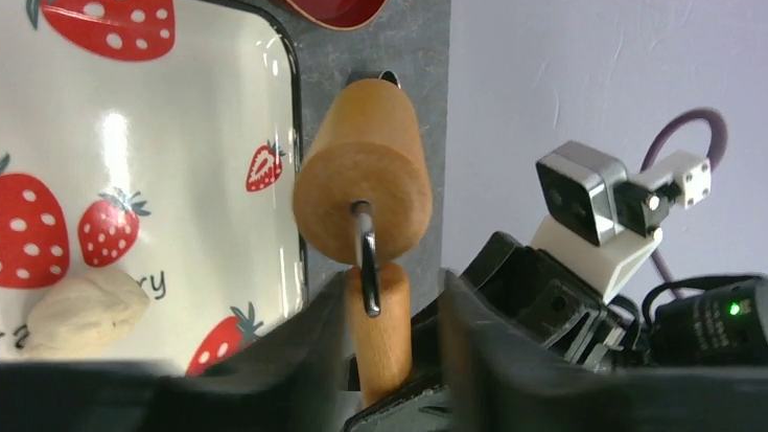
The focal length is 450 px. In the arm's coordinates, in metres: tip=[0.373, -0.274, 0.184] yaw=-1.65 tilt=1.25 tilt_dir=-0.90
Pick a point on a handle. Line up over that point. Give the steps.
Handle: at (381, 327)
Where the gripper would land: (76, 238)
Error right in the picture ~ 0.026 m
Error up in the picture ~ -0.030 m
Picture right, in the arm's axes = (cos(yaw), sin(yaw)) = (cos(-1.65), sin(-1.65)) = (-0.079, -0.997)
Picture up, in the arm's axes = (-sin(yaw), cos(yaw)) = (0.997, -0.079)
Move = error right * picture right + error up * picture up = 0.026 * (-0.079, -0.997) + (-0.030) * (0.997, -0.079) = (-0.032, -0.024) m
Goal = tip + move = (0.373, -0.274) + (-0.032, -0.024) = (0.341, -0.298) m
Distance to move = sqrt((-0.032)**2 + (-0.024)**2) = 0.040 m
Lined up to begin with (within 0.02 m)? 0.040 >= 0.02, so no
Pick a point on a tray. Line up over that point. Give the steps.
Tray: at (196, 223)
Where the gripper would land: (76, 238)
Error right in the picture ~ 0.073 m
Error up in the picture ~ -0.003 m
Picture right, in the arm's axes = (cos(yaw), sin(yaw)) = (cos(-1.65), sin(-1.65)) = (-0.079, -0.997)
Picture up, in the arm's axes = (-sin(yaw), cos(yaw)) = (0.997, -0.079)
Move = error right * picture right + error up * picture up = 0.073 * (-0.079, -0.997) + (-0.003) * (0.997, -0.079) = (-0.009, -0.073) m
Goal = tip + move = (0.373, -0.274) + (-0.009, -0.073) = (0.364, -0.347) m
Distance to move = sqrt((-0.009)**2 + (-0.073)**2) = 0.074 m
Lined up to begin with (within 0.02 m)? 0.074 >= 0.02, so no
